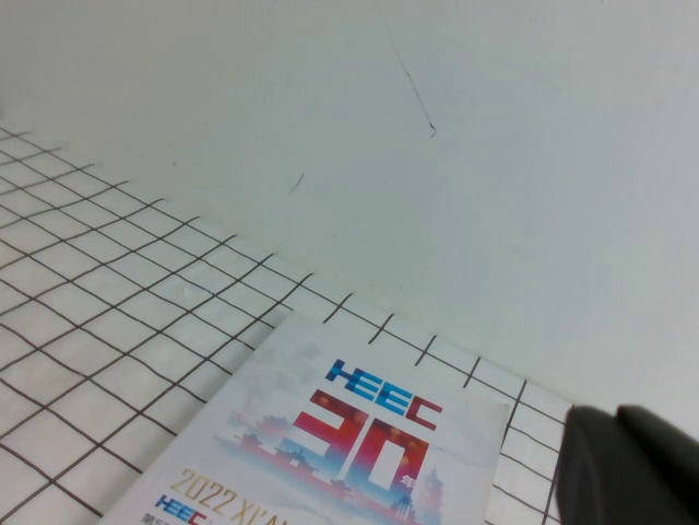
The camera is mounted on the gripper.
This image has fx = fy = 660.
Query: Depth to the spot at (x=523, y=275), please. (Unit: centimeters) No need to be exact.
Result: The distance between the lens and the spot at (x=523, y=275) is 59cm.
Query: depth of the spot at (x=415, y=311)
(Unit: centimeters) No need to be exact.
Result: Looking through the camera, the spot at (x=415, y=311) is about 66cm away.
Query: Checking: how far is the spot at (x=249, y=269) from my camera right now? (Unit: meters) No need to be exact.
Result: From the lens, the spot at (x=249, y=269) is about 0.65m away.
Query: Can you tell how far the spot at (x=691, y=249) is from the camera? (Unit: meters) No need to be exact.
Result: In this image, the depth of the spot at (x=691, y=249) is roughly 0.52m.
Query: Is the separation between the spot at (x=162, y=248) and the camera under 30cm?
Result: Nope
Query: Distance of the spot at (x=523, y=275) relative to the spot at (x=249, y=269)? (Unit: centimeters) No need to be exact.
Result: The spot at (x=523, y=275) lies at a distance from the spot at (x=249, y=269) of about 26cm.
